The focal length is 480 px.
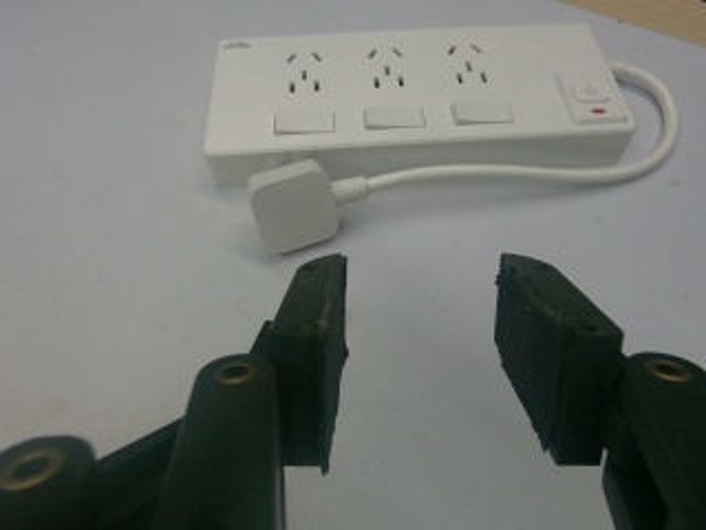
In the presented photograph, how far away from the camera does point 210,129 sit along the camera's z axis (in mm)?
238

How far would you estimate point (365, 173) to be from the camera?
24.3 centimetres

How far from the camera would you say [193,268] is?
0.745 feet

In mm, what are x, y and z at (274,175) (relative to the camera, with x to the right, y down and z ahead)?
(-33, -38, 207)

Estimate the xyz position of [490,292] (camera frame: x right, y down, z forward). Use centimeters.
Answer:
(6.3, 1.2, 21.4)

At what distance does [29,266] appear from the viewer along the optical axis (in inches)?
9.11

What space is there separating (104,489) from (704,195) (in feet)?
0.921

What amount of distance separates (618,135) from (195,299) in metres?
0.218

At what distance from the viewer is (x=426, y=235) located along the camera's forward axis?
0.230 metres

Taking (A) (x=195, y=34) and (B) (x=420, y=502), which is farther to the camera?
(A) (x=195, y=34)

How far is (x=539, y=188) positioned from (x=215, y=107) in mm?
170

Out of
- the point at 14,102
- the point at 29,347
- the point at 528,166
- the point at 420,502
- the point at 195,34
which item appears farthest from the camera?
the point at 195,34

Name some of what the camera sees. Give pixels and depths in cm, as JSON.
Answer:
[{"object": "white plug", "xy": [292, 206], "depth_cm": 21.0}]

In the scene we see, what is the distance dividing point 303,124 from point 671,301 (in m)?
0.190

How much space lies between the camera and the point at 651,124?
25.9 cm

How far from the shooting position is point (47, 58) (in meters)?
0.308

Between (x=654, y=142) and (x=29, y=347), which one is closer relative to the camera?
(x=29, y=347)

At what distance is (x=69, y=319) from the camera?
217 mm
